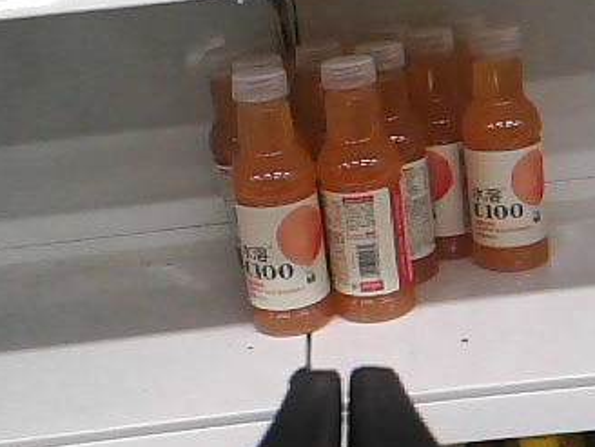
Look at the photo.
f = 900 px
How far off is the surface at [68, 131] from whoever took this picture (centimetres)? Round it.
87 centimetres
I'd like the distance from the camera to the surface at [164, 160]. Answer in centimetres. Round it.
88 centimetres
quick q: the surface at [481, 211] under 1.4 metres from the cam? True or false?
true
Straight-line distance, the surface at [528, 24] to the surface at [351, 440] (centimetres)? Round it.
78 centimetres
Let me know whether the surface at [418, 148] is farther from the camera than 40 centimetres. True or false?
true
